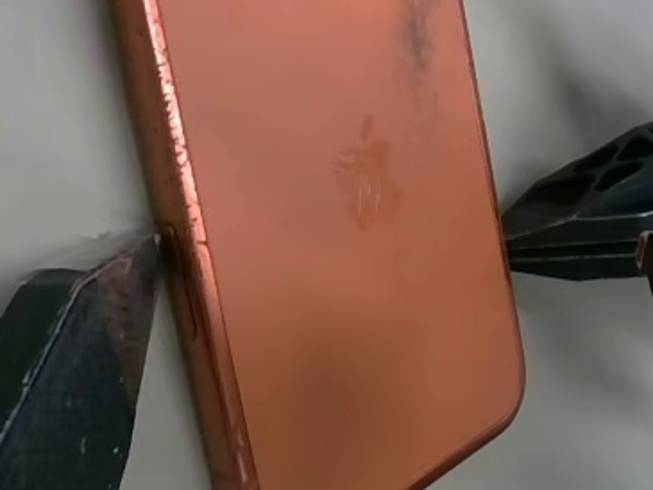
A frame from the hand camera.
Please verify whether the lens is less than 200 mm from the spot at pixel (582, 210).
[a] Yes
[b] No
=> a
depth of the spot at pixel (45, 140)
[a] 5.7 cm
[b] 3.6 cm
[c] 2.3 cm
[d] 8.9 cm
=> d
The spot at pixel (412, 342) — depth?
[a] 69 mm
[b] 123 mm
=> b
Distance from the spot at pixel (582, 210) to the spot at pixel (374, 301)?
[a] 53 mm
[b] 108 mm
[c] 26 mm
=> a
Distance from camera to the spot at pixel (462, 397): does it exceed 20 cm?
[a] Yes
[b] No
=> b
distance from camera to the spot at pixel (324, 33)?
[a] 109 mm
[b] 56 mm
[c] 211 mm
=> a
